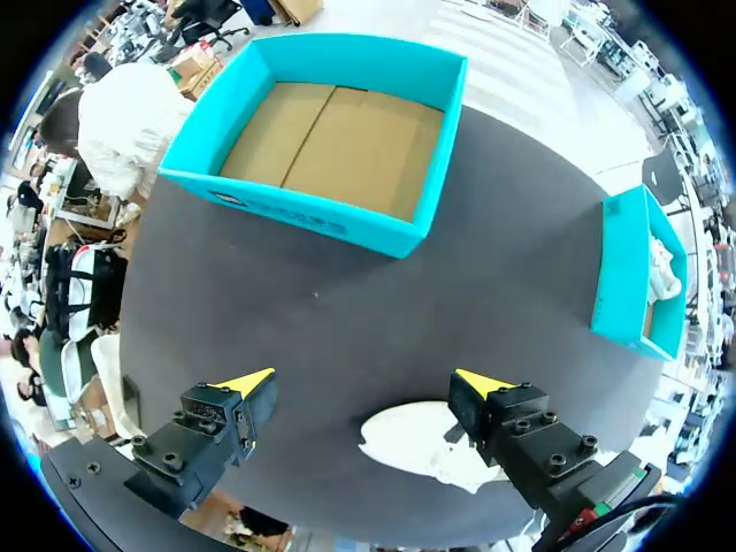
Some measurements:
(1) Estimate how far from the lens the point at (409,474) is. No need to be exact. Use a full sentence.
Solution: Looking through the camera, the point at (409,474) is about 327 mm away.
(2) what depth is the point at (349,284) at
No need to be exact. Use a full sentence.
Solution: Along the camera's viewing axis, the point at (349,284) is 345 mm out.
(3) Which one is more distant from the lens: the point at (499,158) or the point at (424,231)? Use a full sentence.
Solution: Of the pair the point at (499,158) and the point at (424,231), the one farther out is the point at (499,158).
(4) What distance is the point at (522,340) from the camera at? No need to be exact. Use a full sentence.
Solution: Measured from the camera, the point at (522,340) is 330 mm away.
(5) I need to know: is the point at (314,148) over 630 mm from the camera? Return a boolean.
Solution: false
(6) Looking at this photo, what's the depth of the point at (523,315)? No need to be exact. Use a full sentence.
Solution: The photo places the point at (523,315) at a depth of 331 mm.
